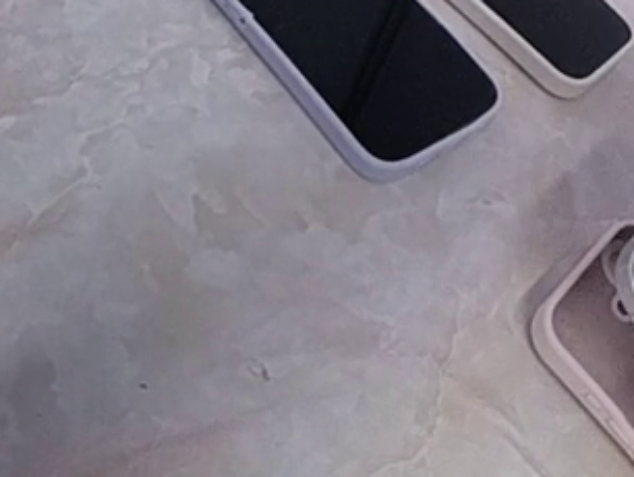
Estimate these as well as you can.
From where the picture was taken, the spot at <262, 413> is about 9 inches away.
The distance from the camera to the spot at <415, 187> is 11 inches.
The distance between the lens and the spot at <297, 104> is 11 inches.
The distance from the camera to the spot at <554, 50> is 12 inches.
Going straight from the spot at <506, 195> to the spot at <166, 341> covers 6 inches.
